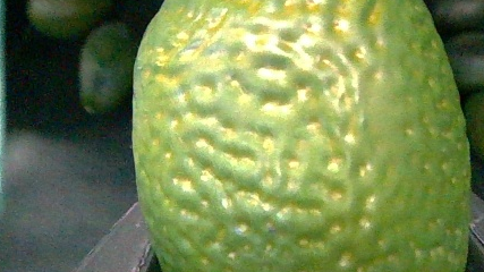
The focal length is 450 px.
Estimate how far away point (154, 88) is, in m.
0.07
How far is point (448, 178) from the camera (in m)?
0.07
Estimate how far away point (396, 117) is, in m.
0.06
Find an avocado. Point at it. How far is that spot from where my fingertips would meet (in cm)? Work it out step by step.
Where the fingertips would meet: at (304, 173), depth ~ 10.0 cm
Avocado: at (303, 136), depth ~ 6.0 cm
Forward = object depth - fingertip depth = 6.0 - 10.0 = -4.0 cm
Right of the fingertips ~ -0.3 cm
Down from the fingertips ~ -1.4 cm
Total distance = sqrt(forward**2 + right**2 + down**2) = sqrt((-4.0)**2 + (-0.3)**2 + (-1.4)**2) = 4.2 cm
